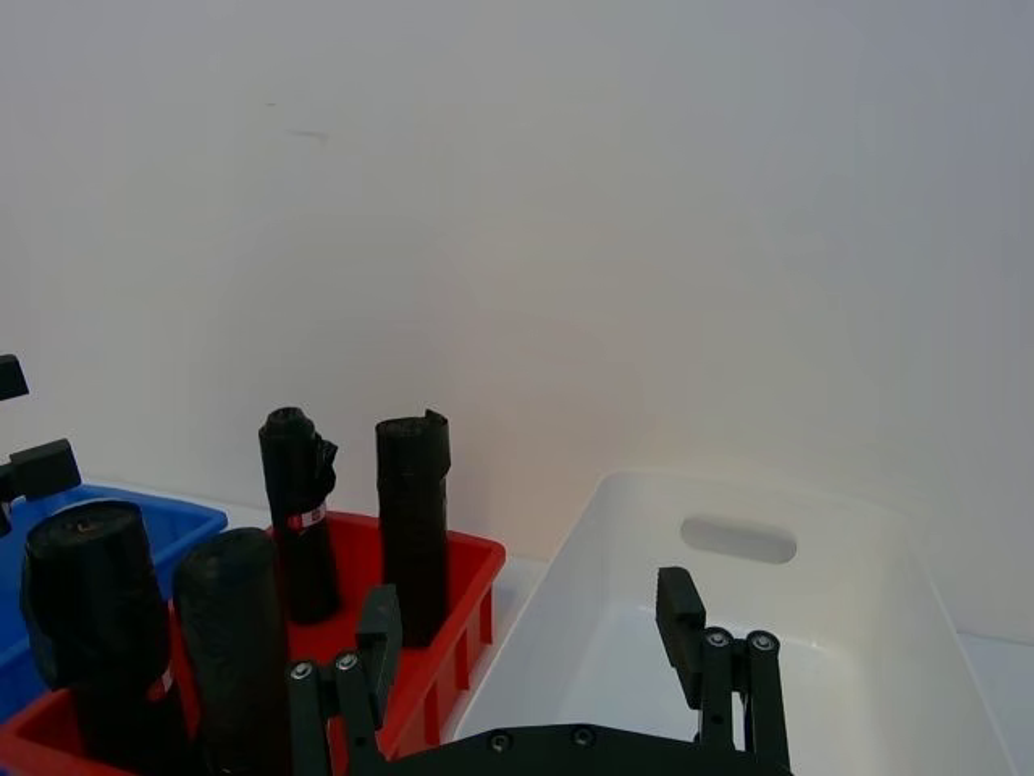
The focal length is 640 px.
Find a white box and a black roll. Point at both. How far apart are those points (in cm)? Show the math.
White box: pixel (881, 695), depth ≈ 37.5 cm
Black roll: pixel (414, 461), depth ≈ 40.5 cm
Offset across the image ≈ 31.4 cm
Depth offset = 40.5 − 37.5 = 3.0 cm
Distance = √(offset across the image² + depth offset²) = √(31.4² + 3.0²) = 31.5 cm
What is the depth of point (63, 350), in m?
0.659
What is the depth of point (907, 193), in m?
0.390
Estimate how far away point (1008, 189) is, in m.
0.373
